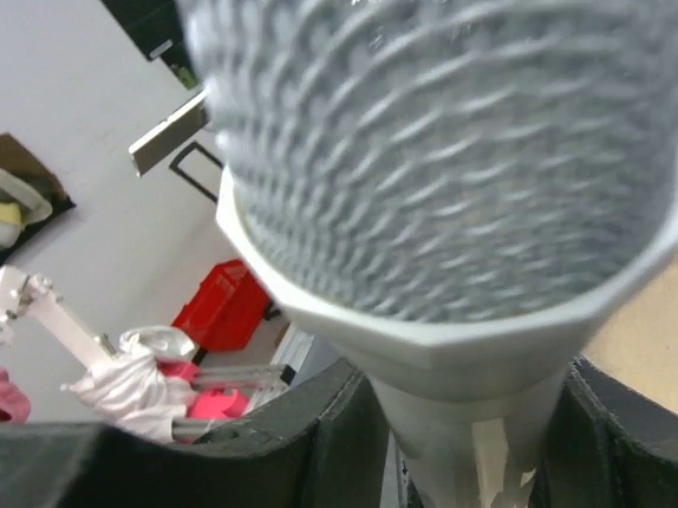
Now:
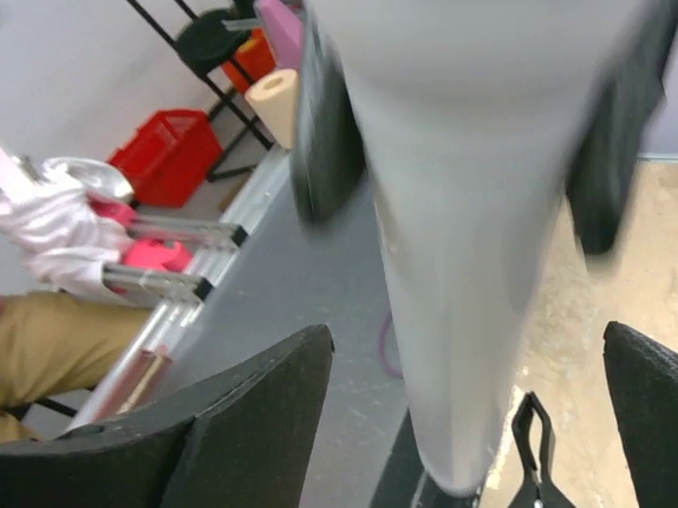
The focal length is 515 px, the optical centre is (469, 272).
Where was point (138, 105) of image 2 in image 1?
[200, 262]
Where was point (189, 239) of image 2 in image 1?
[245, 384]
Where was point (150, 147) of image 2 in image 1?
[213, 297]
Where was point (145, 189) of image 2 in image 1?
[211, 337]
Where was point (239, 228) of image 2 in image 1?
[287, 368]
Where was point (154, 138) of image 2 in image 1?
[215, 289]
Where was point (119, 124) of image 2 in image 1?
[185, 282]
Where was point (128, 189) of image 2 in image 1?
[190, 346]
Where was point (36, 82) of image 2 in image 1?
[114, 260]
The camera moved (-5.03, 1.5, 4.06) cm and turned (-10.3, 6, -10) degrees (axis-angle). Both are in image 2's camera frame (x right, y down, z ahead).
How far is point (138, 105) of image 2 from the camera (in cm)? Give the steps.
In image 1: (200, 262)
Lens distortion: small
Without the rotation = (200, 262) rotated by (10.3, -6, 10) degrees = (133, 108)
Disparity in x = 133 − 138 = -5 px, too small to triangulate
Depth by eye ≈ 245.2 cm
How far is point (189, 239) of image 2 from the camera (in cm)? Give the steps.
In image 1: (245, 384)
Lens distortion: small
Without the rotation = (245, 384) rotated by (10.3, -6, 10) degrees = (173, 247)
Disparity in x = 173 − 189 = -16 px
Pixels from centre = 173 − 469 = -296 px
Depth = (focal length × move right − pixels from centre × move ahead) / disparity = (515 × (-5.03) − (-296) × 4.06) / (-16) = (-2590.45 − (-1201.76)) / (-16) = -1388.69 / (-16) = 86.8 cm
